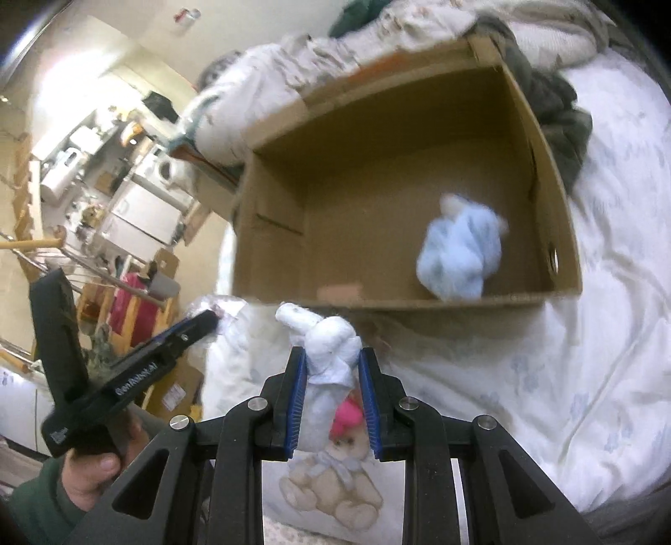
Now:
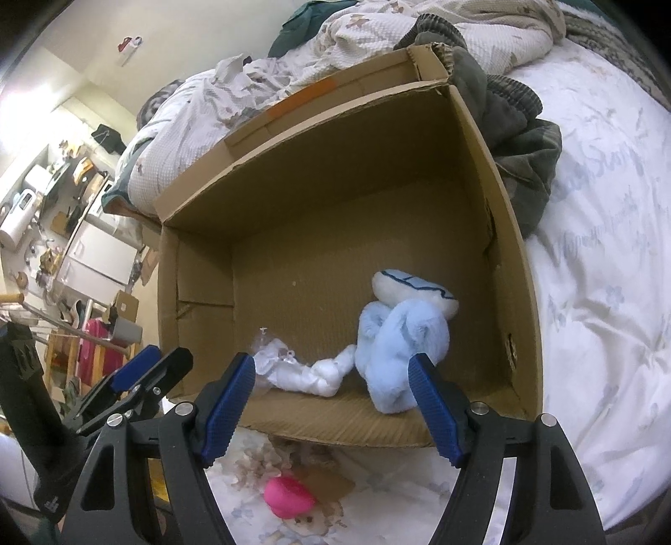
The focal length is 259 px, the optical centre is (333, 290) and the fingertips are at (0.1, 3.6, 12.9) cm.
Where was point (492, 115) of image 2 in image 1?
[535, 95]
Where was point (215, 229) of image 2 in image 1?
[296, 163]
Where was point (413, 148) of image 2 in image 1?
[473, 110]
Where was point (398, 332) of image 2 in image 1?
[466, 227]
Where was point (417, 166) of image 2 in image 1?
[475, 126]
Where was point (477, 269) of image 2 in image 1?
[523, 207]
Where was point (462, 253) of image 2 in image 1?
[510, 194]
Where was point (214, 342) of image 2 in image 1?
[284, 262]
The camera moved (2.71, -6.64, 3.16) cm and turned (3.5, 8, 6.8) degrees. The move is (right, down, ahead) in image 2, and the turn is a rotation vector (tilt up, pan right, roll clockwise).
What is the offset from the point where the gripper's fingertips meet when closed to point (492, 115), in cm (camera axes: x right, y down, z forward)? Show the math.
Match in image 1: (535, 95)
Lens distortion: too large to triangulate
Estimated depth ≈ 15.3 cm
Right of the camera ≈ 13.8 cm
Down from the camera ≈ -15.2 cm
Offset = (right, down, depth) - fingertips = (13.8, -15.2, 15.3) - (0.1, 3.6, 12.9) = (13.7, -18.8, 2.4) cm
Between the fingers? no
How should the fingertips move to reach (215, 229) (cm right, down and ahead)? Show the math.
Match in image 1: (296, 163)
Lens distortion: too large to triangulate
Estimated depth ≈ 26.2 cm
Right of the camera ≈ -13.2 cm
Down from the camera ≈ -6.8 cm
Offset = (right, down, depth) - fingertips = (-13.2, -6.8, 26.2) - (0.1, 3.6, 12.9) = (-13.3, -10.4, 13.3) cm
Between the fingers? no
